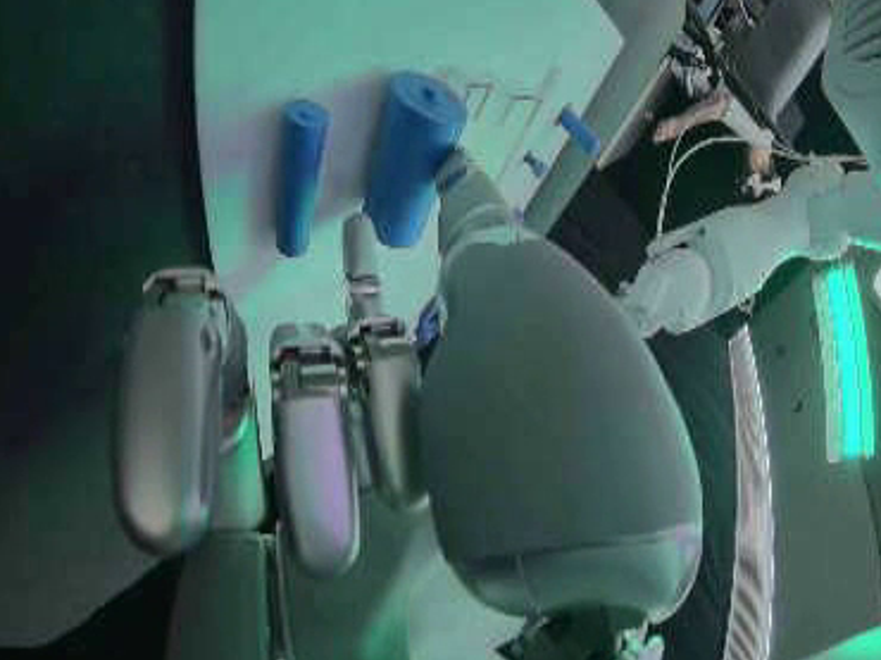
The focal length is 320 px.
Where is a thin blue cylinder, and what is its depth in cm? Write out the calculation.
Position in the image: (301, 177)
Edge pixels: (289, 256), (308, 100)
Apparent size = √((308 − 289)² + (256 − 100)²) = 157 px
Actual size ≈ 5.0 cm
Distance = focal length × actual size / apparent size = 320 × 5.0 / 157 = 10.2 cm
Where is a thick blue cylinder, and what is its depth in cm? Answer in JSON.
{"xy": [410, 156], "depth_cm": 12.0}
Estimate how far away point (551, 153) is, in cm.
34.6
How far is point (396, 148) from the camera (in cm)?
12.1
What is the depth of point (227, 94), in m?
0.075
